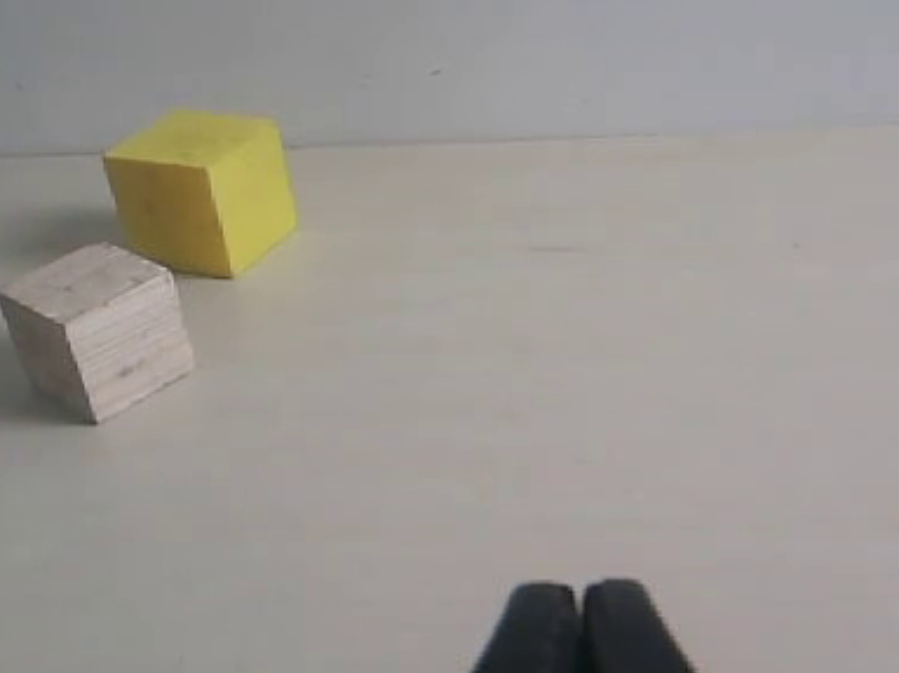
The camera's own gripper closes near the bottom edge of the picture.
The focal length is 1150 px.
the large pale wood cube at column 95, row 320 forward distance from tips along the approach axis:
33.3 centimetres
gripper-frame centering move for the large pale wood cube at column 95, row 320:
left by 18.2 centimetres, down by 7.6 centimetres
